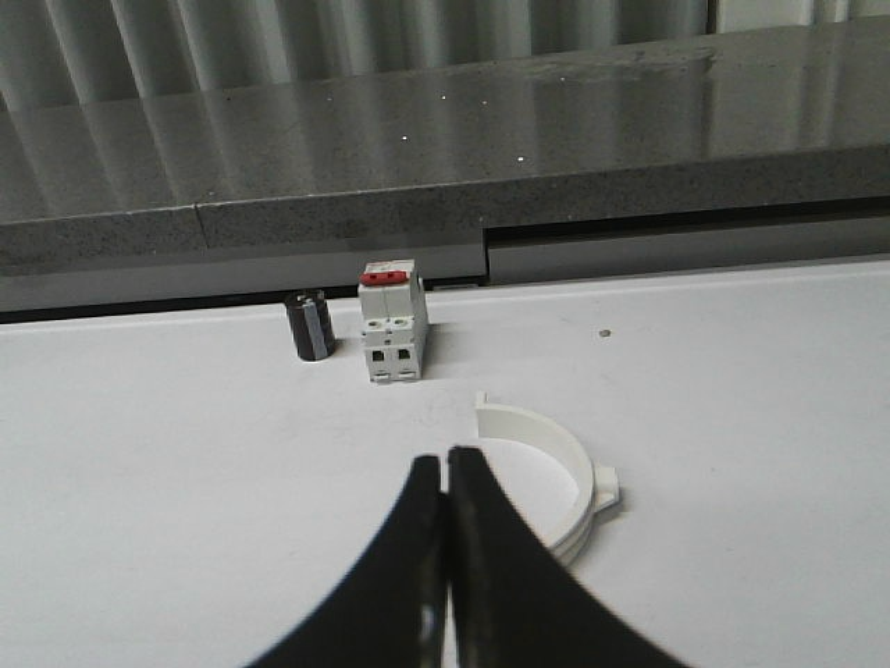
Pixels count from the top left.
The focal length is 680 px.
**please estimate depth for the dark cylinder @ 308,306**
Looks like 488 mm.

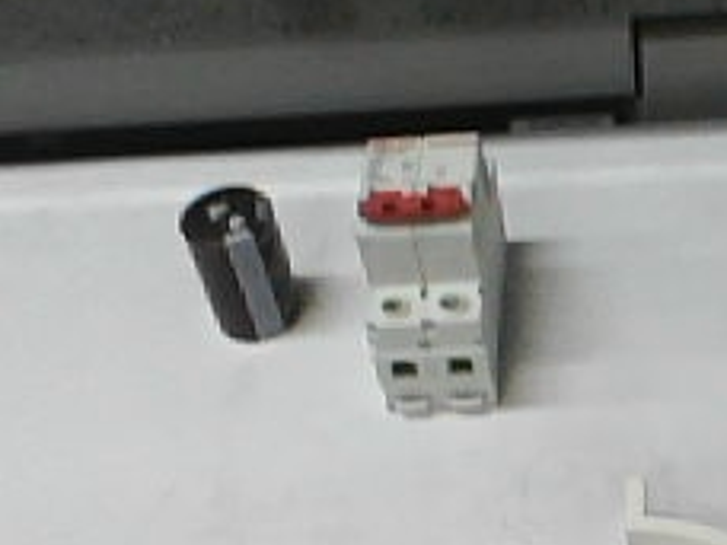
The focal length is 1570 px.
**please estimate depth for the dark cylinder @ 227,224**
Looks like 493 mm.

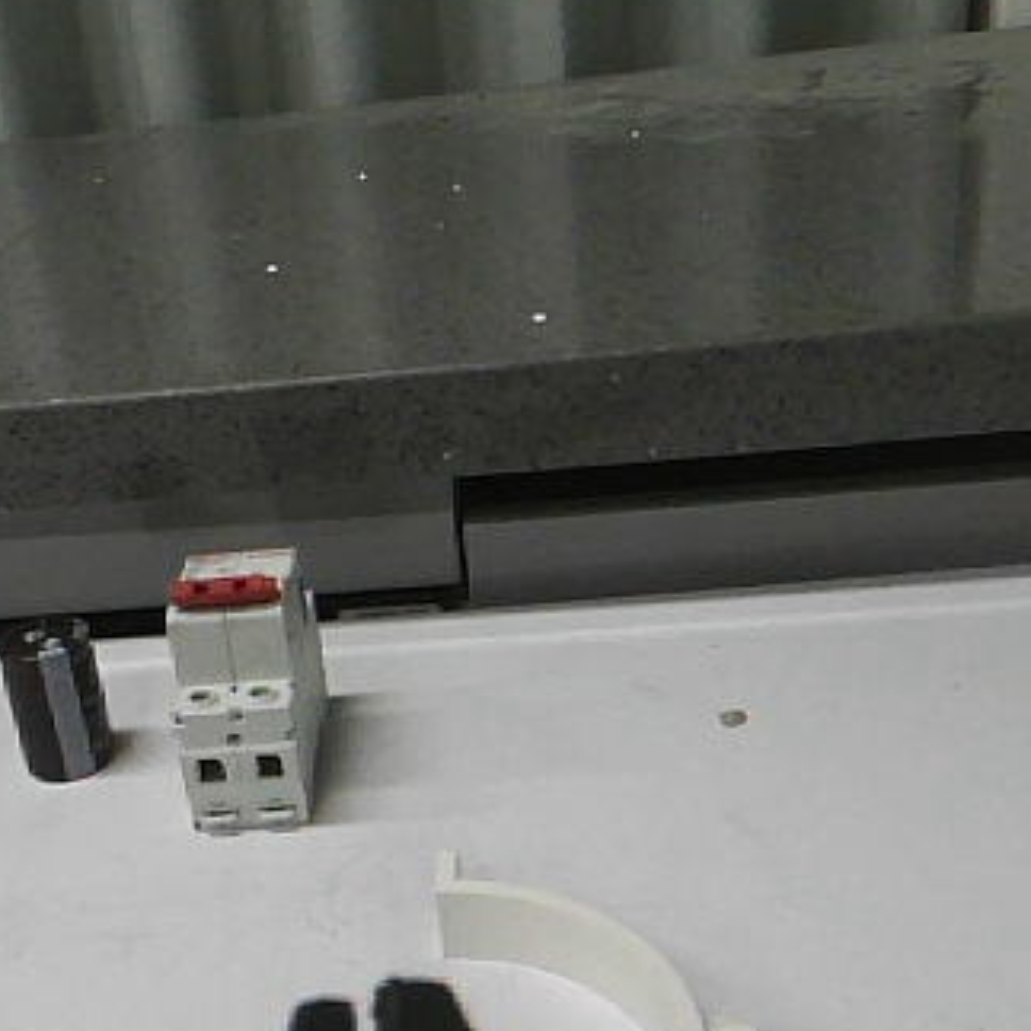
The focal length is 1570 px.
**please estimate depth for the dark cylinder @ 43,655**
Looks like 487 mm.

